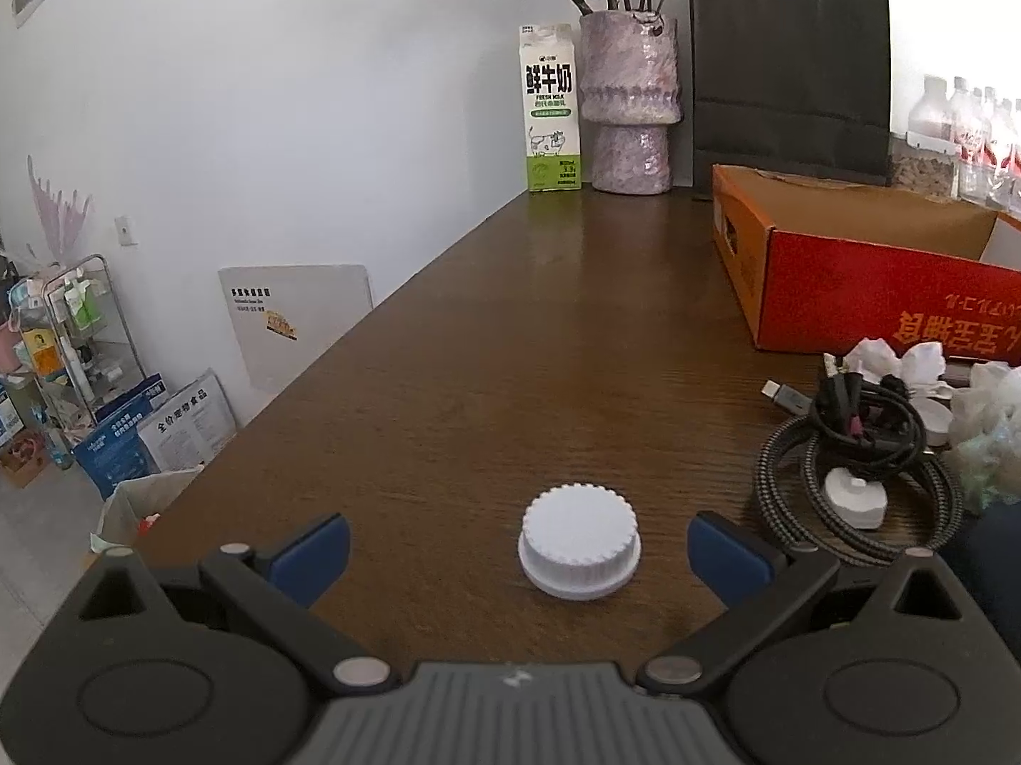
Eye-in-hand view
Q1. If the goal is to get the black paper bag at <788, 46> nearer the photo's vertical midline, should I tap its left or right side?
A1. Right.

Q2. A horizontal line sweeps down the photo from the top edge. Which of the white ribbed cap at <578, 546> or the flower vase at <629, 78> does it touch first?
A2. The flower vase.

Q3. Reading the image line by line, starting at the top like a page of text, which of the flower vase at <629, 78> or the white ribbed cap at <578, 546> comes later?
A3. The white ribbed cap.

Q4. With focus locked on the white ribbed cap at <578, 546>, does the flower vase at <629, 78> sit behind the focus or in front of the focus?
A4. Behind the focus.

